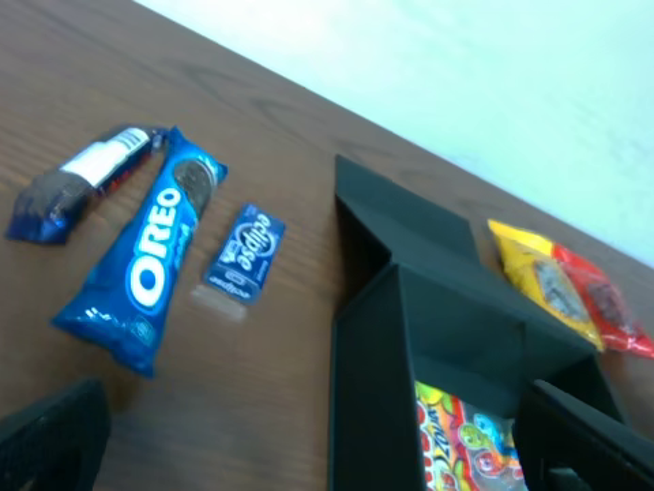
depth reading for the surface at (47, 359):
0.221 metres
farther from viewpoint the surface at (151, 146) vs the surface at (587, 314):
the surface at (587, 314)
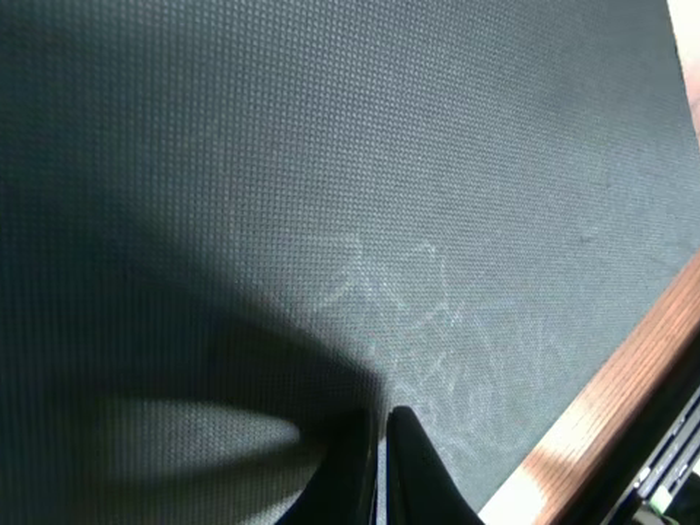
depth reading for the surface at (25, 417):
0.065 metres
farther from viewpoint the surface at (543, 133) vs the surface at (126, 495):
the surface at (543, 133)
